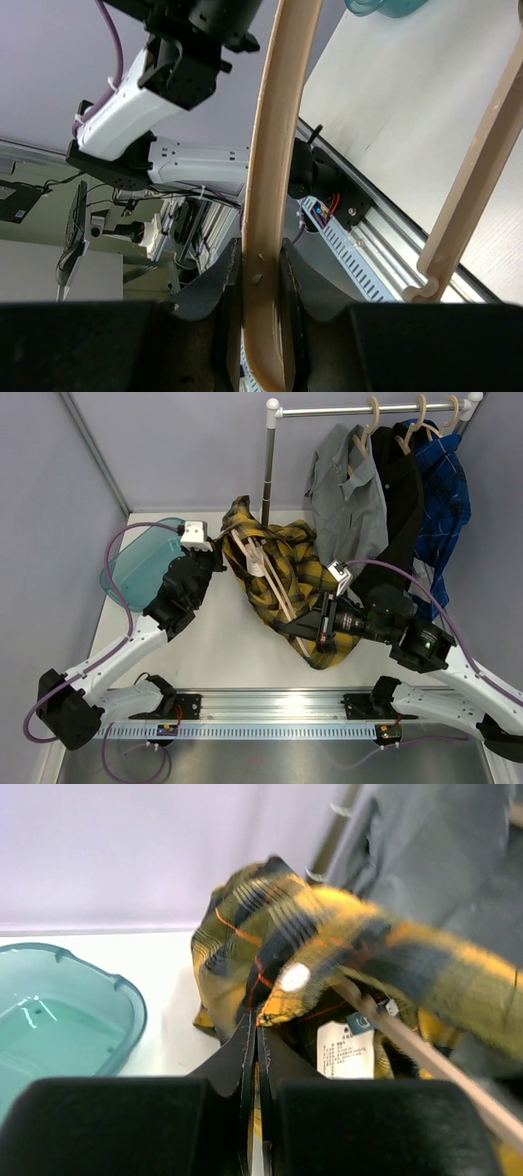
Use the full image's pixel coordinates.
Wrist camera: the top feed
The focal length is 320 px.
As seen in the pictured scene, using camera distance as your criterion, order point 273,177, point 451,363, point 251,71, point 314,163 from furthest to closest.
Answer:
point 251,71 > point 314,163 > point 273,177 > point 451,363

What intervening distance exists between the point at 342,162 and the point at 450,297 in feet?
0.976

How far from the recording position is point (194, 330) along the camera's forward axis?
47 mm

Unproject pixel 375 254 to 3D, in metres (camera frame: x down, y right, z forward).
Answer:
(0.085, 0.172, 0.495)

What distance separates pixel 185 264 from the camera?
1.215m

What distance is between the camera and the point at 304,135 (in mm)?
724

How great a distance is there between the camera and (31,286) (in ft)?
6.901

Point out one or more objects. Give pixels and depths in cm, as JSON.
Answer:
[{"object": "beige bar", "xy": [269, 163], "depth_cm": 11.6}]

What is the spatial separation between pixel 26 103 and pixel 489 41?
791mm

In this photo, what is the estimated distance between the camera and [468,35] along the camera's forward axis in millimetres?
447

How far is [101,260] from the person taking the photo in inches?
102.04

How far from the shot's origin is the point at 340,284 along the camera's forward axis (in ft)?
1.795

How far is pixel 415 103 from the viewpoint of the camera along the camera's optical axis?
49.7 centimetres

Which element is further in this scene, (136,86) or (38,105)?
(38,105)

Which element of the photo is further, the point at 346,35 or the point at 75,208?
the point at 75,208

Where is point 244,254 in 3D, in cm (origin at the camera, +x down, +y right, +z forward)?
(2.1, -0.8, 12.1)

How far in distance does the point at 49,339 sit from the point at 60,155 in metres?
0.796

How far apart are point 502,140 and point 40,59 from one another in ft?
2.386
